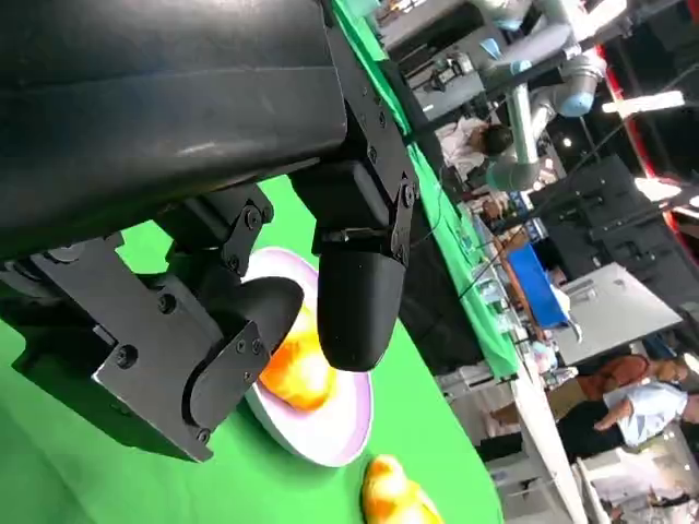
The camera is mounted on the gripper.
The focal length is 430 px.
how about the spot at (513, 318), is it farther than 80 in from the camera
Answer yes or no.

No

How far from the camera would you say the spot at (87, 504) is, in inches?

7.3 in

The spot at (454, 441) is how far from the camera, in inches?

26.5 in

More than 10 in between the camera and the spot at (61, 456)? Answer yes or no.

No

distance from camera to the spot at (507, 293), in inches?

45.7 in

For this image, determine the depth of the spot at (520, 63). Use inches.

59.3 in

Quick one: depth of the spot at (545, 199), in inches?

95.4 in

